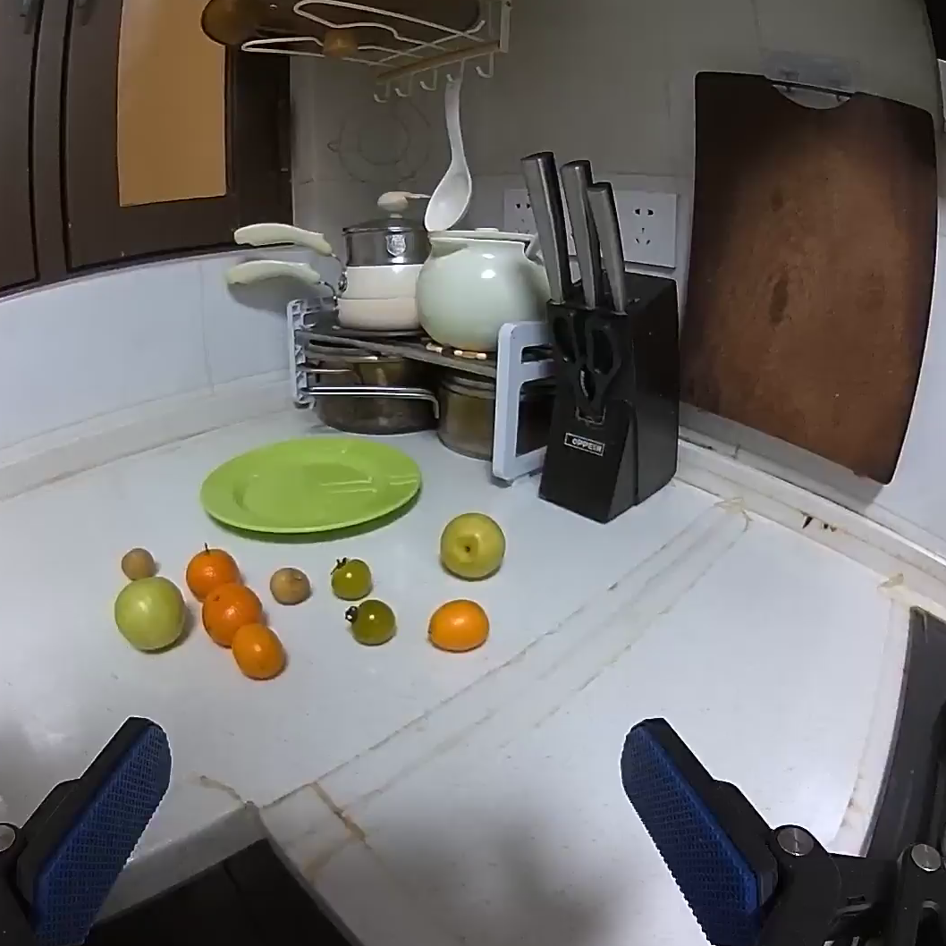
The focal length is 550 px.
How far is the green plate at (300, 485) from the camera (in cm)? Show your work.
Actual span ≈ 22.1 cm
Edge pixels: (200, 498), (420, 472)
Span in the image = √((420 - 200)² + (498 - 472)²) = 222 px
Depth = focal length · actual span / span in the image = 550 · 22.1 / 222 = 54.8 cm
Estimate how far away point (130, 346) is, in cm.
63.2
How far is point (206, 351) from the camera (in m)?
0.71
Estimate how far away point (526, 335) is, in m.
0.48
